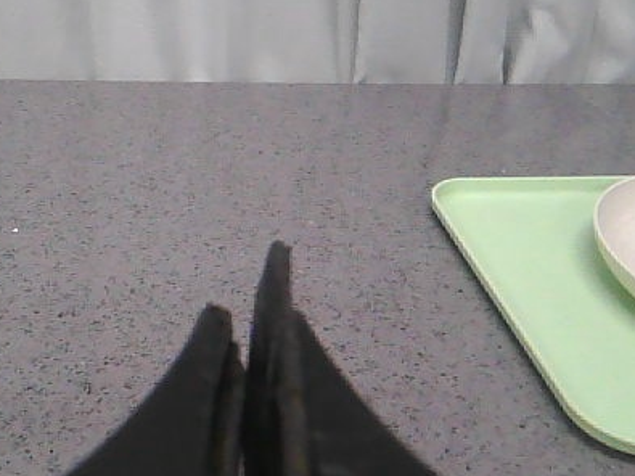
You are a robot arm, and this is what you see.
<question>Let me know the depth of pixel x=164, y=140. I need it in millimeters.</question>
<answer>647 mm</answer>
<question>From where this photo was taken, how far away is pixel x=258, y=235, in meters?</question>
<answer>0.532 m</answer>
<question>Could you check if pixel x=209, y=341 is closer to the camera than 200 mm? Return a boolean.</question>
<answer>true</answer>
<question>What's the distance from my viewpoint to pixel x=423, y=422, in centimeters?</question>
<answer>39.7 cm</answer>
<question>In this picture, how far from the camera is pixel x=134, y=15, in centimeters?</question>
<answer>72.9 cm</answer>
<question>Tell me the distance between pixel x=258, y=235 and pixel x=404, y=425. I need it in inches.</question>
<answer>7.3 in</answer>
